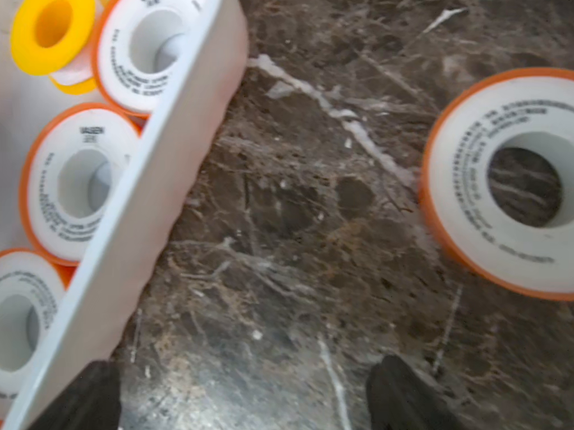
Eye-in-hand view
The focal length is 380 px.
Please report the up or down distance, in the wrist camera image, between the gripper's pointing line and the orange spool near column 552, row 183. Answer: 1.7 centimeters up in the tool frame.
right of the claw: the orange spool near column 552, row 183? Reply YES or NO. Answer: YES
How far does the hand need to go straight ahead to be even with the orange spool near column 552, row 183? Answer: 6.4 centimeters from the fingertips.
